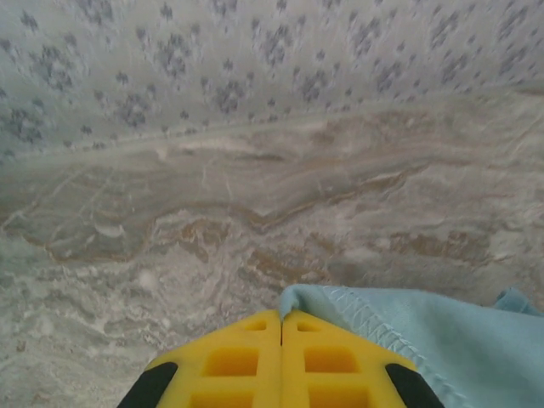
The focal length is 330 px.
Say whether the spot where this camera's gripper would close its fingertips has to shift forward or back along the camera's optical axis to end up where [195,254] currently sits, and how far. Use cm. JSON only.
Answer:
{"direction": "forward", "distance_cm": 24.4}

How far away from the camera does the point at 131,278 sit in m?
0.318

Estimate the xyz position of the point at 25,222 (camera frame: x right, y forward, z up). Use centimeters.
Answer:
(-25.8, 33.9, -1.8)

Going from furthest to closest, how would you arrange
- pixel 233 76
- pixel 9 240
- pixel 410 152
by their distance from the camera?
pixel 410 152 → pixel 233 76 → pixel 9 240

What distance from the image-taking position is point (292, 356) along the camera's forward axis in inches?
2.59

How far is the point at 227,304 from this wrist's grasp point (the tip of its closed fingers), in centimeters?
23.3

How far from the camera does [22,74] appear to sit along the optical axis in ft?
1.045

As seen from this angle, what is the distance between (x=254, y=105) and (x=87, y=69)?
195mm

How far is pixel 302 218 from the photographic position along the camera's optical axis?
1.220 feet

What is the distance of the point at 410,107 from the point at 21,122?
500 mm

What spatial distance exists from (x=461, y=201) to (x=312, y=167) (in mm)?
189

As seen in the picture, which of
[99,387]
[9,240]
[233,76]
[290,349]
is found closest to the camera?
[290,349]

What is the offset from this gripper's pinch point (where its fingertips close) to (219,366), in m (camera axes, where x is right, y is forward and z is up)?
(-0.013, -0.021, 0.000)

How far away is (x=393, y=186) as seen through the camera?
1.345 ft

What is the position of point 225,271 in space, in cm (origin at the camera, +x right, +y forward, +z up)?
(-5.0, 33.1, -6.6)

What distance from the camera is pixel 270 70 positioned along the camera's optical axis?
40.4 centimetres

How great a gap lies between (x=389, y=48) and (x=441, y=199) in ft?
0.676

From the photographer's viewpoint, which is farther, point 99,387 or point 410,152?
point 410,152

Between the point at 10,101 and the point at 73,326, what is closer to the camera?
the point at 73,326

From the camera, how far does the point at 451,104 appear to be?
1.664 feet

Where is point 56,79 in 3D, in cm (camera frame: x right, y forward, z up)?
(-22.2, 33.3, 12.6)

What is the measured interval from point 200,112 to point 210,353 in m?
0.395

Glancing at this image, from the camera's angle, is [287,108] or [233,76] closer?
[233,76]

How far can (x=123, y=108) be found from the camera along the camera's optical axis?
384 millimetres

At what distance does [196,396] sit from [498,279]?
392 mm

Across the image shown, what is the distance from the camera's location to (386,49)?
432 mm

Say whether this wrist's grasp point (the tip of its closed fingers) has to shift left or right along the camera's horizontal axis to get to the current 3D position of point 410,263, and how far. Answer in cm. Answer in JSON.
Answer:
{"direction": "right", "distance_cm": 14.3}
